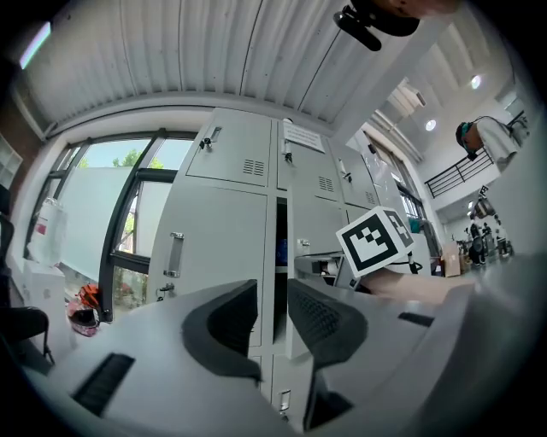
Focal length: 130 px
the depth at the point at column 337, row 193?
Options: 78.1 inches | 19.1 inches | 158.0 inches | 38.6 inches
19.1 inches
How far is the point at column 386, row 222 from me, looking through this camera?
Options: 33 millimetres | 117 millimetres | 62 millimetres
117 millimetres
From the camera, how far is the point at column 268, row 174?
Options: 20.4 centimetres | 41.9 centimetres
41.9 centimetres
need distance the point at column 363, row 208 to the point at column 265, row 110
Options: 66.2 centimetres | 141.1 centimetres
141.1 centimetres
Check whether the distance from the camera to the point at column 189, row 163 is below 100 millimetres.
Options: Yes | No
No
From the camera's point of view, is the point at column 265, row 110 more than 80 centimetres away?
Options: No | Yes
Yes
